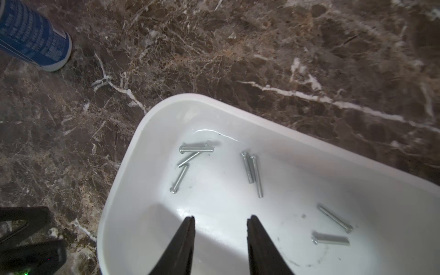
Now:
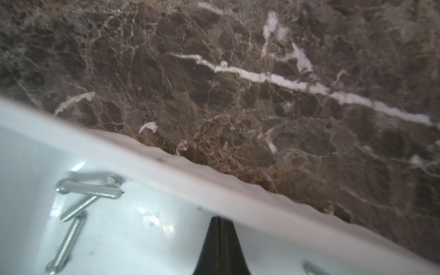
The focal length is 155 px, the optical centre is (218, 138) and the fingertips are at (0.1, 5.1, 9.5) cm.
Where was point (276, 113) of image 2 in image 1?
[298, 113]
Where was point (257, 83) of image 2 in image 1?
[287, 96]
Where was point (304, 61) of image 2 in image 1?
[316, 84]
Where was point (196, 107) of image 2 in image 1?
[251, 109]
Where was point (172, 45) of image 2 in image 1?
[239, 77]
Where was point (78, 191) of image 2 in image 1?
[190, 150]
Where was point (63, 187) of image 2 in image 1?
[182, 149]
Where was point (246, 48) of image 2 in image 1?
[281, 77]
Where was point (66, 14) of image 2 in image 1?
[185, 62]
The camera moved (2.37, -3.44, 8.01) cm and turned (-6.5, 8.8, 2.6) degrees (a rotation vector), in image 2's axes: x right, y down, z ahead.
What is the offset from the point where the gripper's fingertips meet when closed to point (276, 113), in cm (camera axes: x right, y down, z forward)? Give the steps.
In image 1: (298, 113)
Lens distortion: small
Corrected for the turn = (298, 113) rotated by (6.5, -8.8, -2.6) degrees = (270, 94)
Disparity in y = 94 - 113 = -19 px
Pixels from centre = 94 - 138 = -44 px
Depth = (focal length * move down - pixels from centre * move ahead) / disparity = (155 * (-3.44) - (-44) * 8.01) / (-19) = (-533.2 - (-352.44)) / (-19) = -180.76 / (-19) = 9.5 cm
Right of the camera = (x - centre x) * depth / focal length = (276 - 218) * 9.5 / 155 = 3.6 cm
Down from the camera = (y - centre y) * depth / focal length = (113 - 138) * 9.5 / 155 = -1.5 cm
Offset = (right, down, depth) - fingertips = (3.6, -1.5, 9.5) - (0.1, 5.1, 9.5) = (3.5, -6.6, 0.0) cm
Between the fingers? no
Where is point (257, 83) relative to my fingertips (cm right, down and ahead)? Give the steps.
In image 1: (287, 96)
Lens distortion: small
Corrected for the turn = (287, 96) rotated by (6.5, -8.8, -2.6) degrees = (260, 77)
Disparity in y = 77 - 83 = -6 px, too small to triangulate
Estimated depth ~ 10.1 cm
Right of the camera ~ 2.6 cm
Down from the camera ~ -3.3 cm
Offset = (right, down, depth) - fingertips = (2.6, -3.3, 10.1) - (0.1, 5.1, 9.5) = (2.5, -8.4, 0.6) cm
Between the fingers? no
